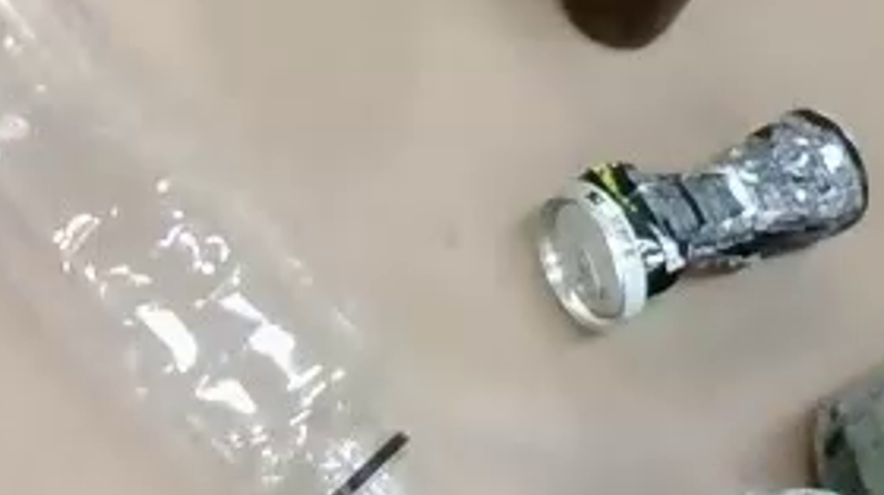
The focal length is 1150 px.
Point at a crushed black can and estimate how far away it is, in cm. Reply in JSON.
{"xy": [623, 234], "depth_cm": 40.1}
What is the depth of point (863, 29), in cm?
54.5
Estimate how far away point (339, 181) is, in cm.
43.3
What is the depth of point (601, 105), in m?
0.481
